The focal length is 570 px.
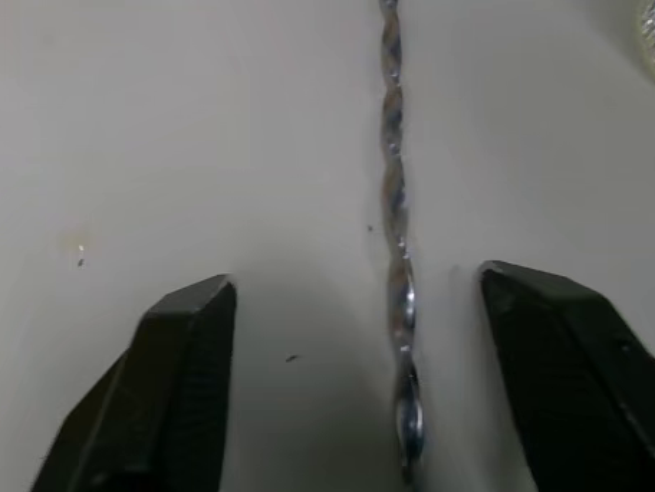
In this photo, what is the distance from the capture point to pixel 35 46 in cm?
13.0

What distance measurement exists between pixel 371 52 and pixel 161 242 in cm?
6.2

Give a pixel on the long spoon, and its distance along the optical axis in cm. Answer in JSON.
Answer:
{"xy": [395, 209], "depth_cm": 10.7}

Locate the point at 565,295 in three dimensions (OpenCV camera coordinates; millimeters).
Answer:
(31, 7, 76)

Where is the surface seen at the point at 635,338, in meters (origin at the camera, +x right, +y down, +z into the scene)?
(0.037, 0.011, 0.069)

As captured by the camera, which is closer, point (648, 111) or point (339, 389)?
point (339, 389)

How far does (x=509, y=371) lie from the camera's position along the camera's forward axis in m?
0.083

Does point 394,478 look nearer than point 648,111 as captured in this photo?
Yes

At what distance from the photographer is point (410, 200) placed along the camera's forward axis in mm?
108

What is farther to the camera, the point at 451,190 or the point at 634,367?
the point at 451,190

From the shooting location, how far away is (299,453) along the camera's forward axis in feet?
0.291

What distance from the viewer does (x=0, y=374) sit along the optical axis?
93 mm

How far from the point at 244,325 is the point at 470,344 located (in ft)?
0.125

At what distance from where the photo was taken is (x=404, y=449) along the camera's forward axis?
89 mm

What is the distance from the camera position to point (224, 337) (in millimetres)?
87

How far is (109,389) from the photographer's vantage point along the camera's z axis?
0.064 m

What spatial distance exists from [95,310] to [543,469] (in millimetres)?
75

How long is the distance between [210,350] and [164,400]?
1.5cm
